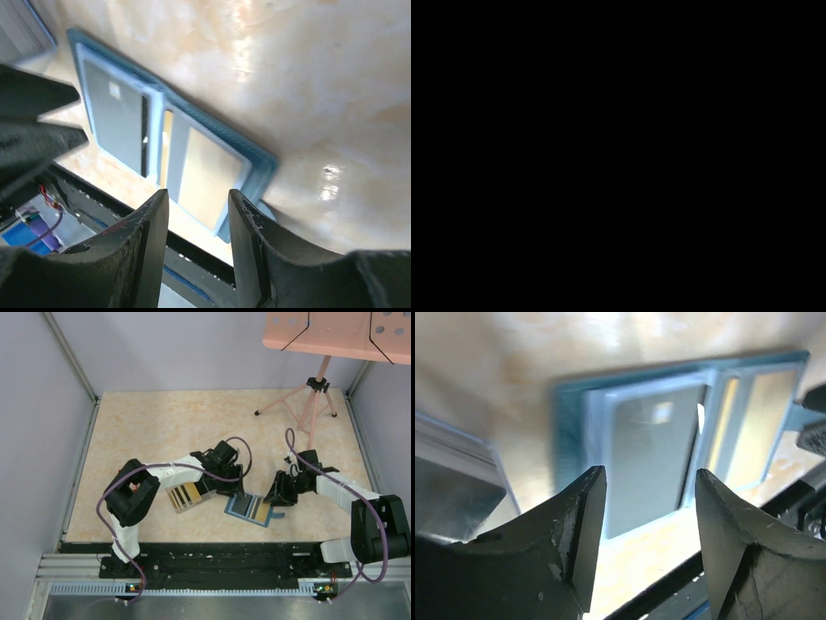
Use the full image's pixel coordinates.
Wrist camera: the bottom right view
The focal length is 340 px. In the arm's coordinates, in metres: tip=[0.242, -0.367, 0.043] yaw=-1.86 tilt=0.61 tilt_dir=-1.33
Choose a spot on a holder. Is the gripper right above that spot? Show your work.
Holder: at (577, 415)
Where the gripper would land: (628, 456)
Gap right in the image ≈ -0.020 m
Gap up in the image ≈ 0.025 m
Image right, in the arm's axes = (cos(yaw), sin(yaw)) = (cos(-1.86), sin(-1.86)) = (-0.285, -0.958)
Image up, in the arm's axes = (-sin(yaw), cos(yaw)) = (0.958, -0.285)
Move = gap right * image right + gap up * image up = -0.020 * (-0.285, -0.958) + 0.025 * (0.958, -0.285) = (0.030, 0.012) m
Goal = tip + move = (0.242, -0.367) + (0.030, 0.012) = (0.272, -0.355) m
Length of the move = sqrt(0.030^2 + 0.012^2) = 0.032 m
Lined up (within 0.02 m)? 0.032 >= 0.02, so no
